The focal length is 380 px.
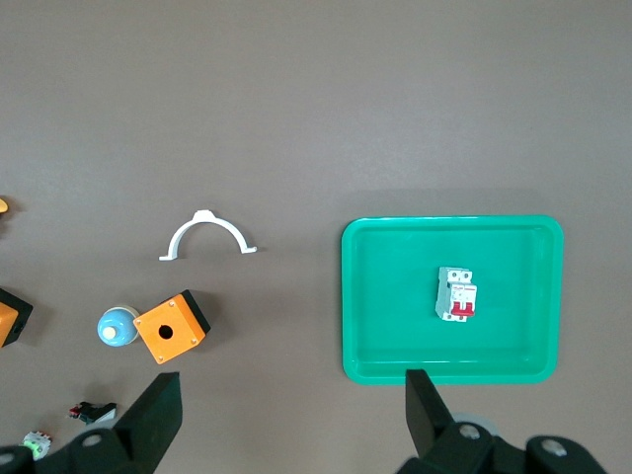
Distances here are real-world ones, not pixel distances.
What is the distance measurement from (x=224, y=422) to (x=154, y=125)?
498 mm

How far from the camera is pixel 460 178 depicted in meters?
0.589

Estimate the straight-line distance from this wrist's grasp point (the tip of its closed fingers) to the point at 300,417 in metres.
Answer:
0.532

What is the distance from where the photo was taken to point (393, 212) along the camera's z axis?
1.960 ft

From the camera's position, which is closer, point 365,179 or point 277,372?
point 365,179

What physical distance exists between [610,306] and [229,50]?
0.718 metres

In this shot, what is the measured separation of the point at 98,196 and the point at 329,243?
37.5 cm

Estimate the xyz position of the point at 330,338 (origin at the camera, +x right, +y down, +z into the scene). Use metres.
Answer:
(0.020, 0.162, 0.622)

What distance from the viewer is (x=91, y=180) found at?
1.971 ft

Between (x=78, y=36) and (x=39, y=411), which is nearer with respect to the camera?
(x=78, y=36)

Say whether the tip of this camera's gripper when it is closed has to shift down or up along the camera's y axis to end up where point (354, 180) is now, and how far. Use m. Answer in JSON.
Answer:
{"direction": "up", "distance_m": 0.150}

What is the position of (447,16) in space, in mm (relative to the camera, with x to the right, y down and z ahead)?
(192, -330, 562)

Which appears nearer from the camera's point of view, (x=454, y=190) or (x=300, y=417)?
(x=454, y=190)

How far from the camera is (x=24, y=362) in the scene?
0.637m

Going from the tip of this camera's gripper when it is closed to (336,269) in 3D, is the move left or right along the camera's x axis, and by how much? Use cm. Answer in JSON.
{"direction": "right", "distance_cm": 3.9}

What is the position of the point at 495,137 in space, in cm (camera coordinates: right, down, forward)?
(27.0, -15.4, 58.0)

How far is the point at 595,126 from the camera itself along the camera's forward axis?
574 mm

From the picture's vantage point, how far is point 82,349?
633mm

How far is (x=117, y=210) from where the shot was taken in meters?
0.605

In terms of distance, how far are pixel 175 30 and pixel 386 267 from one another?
19.14 inches

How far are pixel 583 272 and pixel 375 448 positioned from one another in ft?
1.457

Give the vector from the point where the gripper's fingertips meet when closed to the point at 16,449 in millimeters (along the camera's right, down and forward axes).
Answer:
(-68, -5, -65)

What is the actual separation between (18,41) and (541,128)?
80.9cm

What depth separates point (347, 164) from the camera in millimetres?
590

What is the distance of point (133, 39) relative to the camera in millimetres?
576
